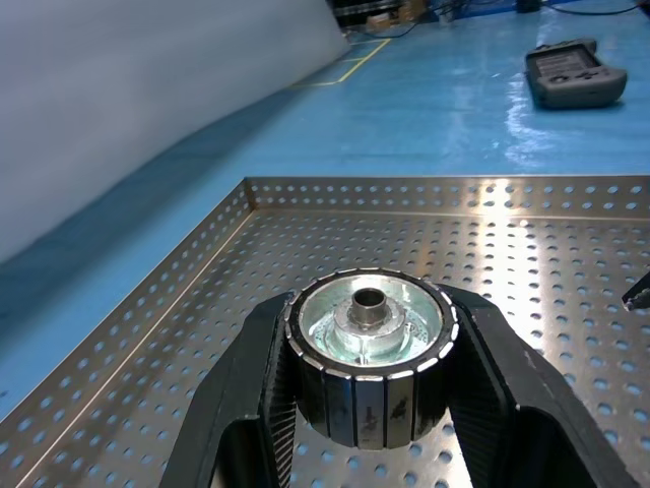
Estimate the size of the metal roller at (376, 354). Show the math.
Physical span ≈ 3.8 cm
Endpoints: (361, 270), (393, 447)
Span in pixels = √((393 - 361)² + (447 - 270)²) = 180 px
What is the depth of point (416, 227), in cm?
37.0
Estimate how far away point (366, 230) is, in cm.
38.2
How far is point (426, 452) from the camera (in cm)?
20.9
